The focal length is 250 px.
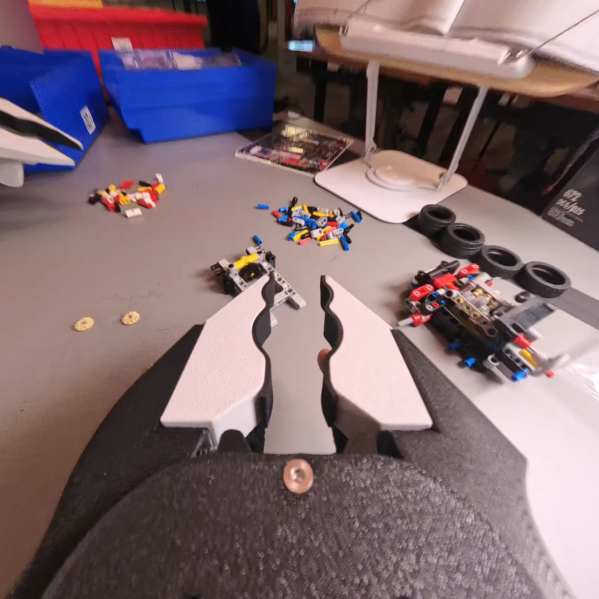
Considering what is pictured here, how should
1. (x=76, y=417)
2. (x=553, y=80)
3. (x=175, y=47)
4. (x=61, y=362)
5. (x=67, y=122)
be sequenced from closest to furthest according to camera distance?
(x=76, y=417), (x=61, y=362), (x=553, y=80), (x=67, y=122), (x=175, y=47)

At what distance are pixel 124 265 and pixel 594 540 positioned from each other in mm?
403

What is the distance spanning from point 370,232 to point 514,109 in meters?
1.48

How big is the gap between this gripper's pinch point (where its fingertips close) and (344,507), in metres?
0.12

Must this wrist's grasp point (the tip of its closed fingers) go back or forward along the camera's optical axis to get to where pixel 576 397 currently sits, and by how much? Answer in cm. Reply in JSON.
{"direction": "forward", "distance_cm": 4.1}

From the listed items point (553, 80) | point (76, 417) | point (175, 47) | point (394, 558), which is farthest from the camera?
point (175, 47)

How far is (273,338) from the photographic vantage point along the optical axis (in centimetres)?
21.3

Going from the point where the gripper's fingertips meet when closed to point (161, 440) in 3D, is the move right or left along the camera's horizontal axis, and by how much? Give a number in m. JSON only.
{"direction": "left", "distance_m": 0.032}

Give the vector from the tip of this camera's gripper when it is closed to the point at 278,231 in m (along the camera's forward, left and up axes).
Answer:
(0.158, 0.026, 0.070)

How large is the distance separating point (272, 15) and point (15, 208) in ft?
19.46

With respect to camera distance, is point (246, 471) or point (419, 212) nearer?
point (246, 471)

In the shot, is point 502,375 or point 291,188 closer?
point 502,375

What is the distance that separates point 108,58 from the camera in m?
0.49

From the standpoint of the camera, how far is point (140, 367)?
0.626 ft

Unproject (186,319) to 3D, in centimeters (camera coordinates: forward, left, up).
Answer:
(22.0, 9.9, -1.8)

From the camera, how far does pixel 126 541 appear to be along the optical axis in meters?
0.04

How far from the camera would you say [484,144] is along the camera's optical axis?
79.07 inches

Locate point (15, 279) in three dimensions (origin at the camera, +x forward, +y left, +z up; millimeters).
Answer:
(238, 269, 19)

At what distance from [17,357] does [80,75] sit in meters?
0.51

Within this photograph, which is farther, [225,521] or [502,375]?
[502,375]

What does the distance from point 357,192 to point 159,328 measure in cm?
32.1

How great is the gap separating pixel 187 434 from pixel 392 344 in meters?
0.07

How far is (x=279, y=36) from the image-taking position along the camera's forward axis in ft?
14.06

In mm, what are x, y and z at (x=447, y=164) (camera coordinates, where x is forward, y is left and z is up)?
(1538, -908, 828)

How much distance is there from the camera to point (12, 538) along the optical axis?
0.424 feet

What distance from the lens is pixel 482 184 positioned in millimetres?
1544

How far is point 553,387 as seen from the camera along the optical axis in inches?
7.79
